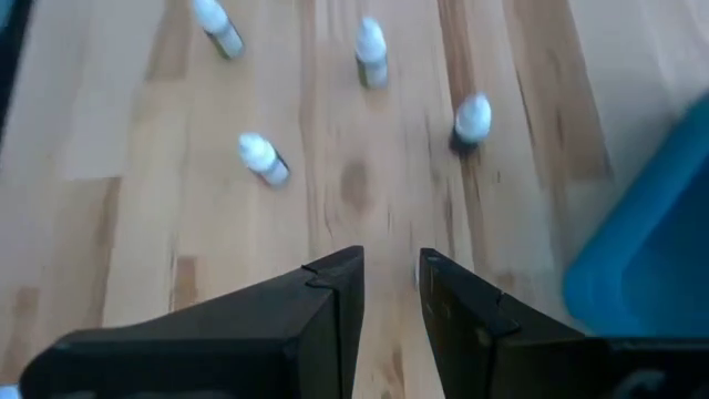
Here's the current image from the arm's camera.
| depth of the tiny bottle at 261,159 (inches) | 7.6 |
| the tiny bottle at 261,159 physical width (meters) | 0.017 |
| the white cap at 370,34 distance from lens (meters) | 0.200 |
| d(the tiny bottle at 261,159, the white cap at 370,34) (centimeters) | 9.2 |
